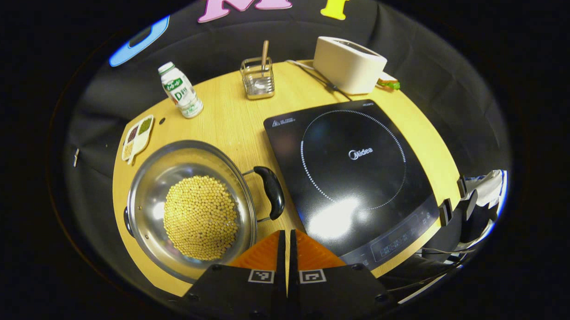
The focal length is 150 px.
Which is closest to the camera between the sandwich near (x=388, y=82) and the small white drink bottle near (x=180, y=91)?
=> small white drink bottle
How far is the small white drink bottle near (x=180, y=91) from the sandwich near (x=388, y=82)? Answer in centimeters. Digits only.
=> 59.7
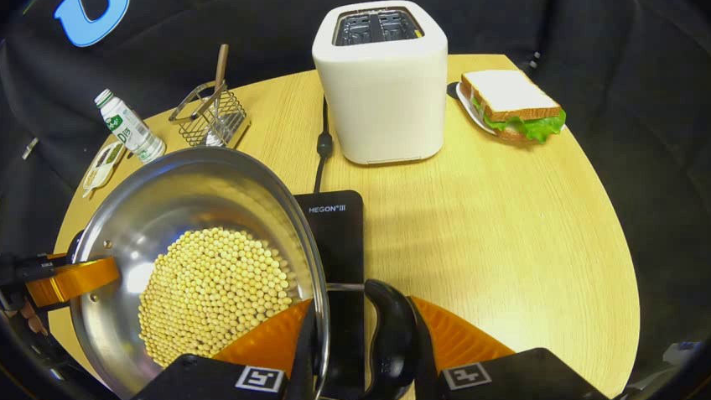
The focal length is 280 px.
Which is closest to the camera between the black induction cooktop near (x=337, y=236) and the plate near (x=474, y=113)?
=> black induction cooktop
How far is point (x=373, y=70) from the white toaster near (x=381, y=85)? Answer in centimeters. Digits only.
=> 1.9
